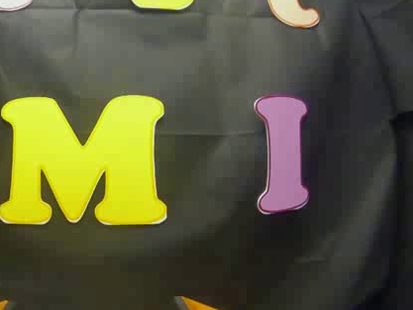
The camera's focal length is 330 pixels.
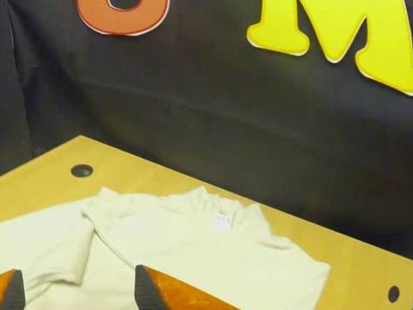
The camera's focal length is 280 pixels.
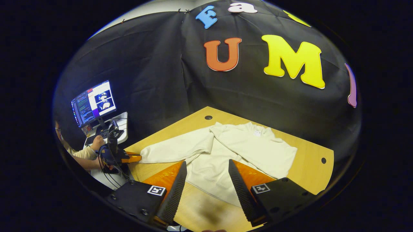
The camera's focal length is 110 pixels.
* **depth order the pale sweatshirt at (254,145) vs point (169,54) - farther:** Point (169,54).
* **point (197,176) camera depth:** 32.2 cm.
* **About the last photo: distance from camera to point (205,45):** 62.8 cm.
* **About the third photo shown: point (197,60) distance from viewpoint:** 74.7 cm.
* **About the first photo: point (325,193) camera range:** 78.3 cm.
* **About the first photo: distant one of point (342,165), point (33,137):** Point (342,165).
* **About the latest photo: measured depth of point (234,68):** 58.4 cm.
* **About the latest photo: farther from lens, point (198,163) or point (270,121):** Point (270,121).
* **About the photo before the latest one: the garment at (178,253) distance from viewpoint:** 44.4 cm.
